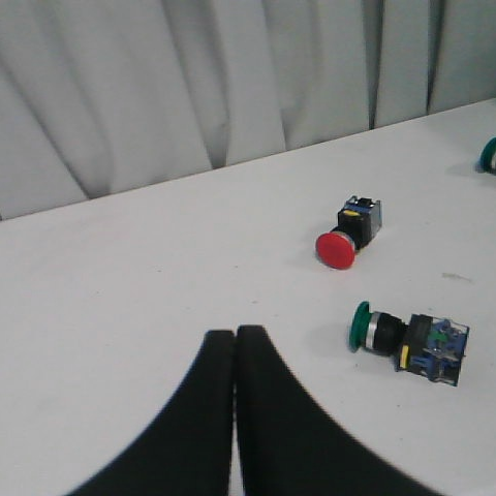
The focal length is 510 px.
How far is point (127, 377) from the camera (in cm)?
41.7
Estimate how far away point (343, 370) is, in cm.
38.6
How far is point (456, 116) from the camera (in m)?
0.680
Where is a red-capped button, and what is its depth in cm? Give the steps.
Position in the image: (334, 247)
Endpoints: (316, 250), (354, 250)
Span in pixels = 354 - 316 = 38 px
Actual span ≈ 3.7 cm
Depth = focal length * actual span / span in pixels = 510 * 3.7 / 38 = 49.7 cm
